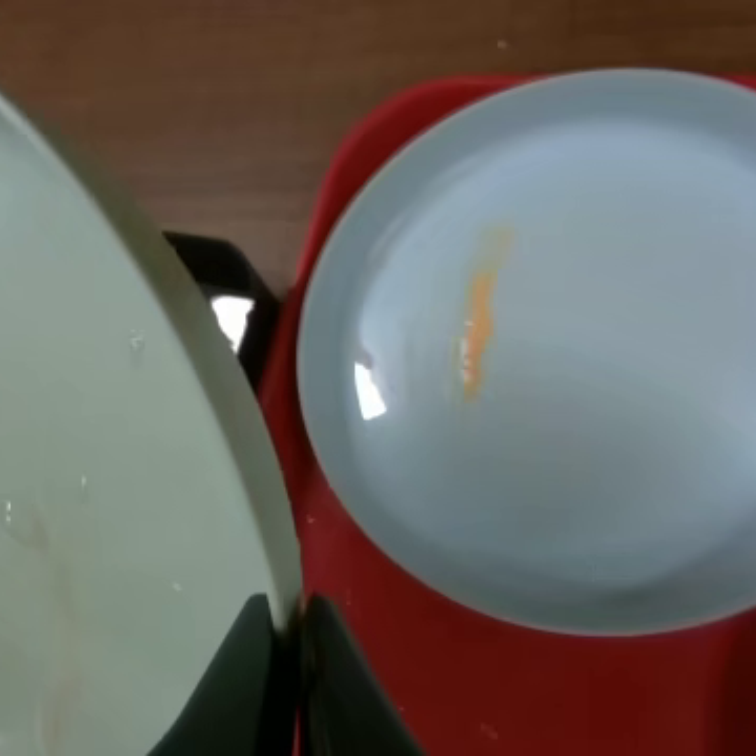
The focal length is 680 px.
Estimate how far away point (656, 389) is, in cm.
22.4
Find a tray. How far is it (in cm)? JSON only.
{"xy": [502, 689], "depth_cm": 22.7}
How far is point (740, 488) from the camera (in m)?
0.208
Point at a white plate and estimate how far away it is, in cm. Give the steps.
Pixel: (620, 364)
Opposite edges: (619, 72), (619, 633)
Span in pixels = 633 - 72 = 561 px
Actual span ≈ 19.1 cm
Distance = focal length × actual span / span in pixels = 680 × 19.1 / 561 = 23.2 cm
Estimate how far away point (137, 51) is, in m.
0.368
